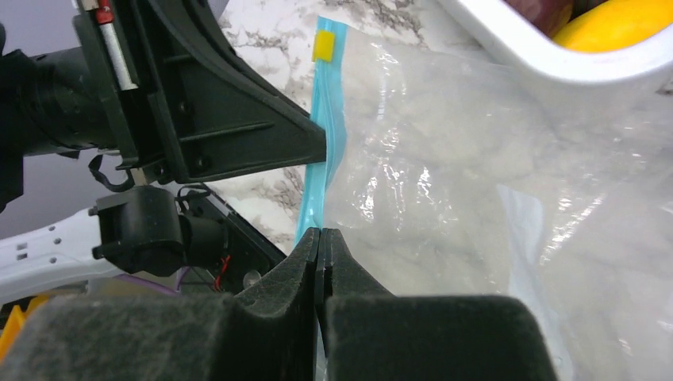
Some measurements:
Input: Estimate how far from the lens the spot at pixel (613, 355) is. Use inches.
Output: 9.5 inches
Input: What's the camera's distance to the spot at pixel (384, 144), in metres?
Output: 0.365 metres
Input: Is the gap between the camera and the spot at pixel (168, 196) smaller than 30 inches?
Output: yes
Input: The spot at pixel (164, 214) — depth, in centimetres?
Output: 35.7 centimetres
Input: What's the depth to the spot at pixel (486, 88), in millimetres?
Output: 322 millimetres
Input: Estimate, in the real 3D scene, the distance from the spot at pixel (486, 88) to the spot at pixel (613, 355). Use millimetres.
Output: 235 millimetres
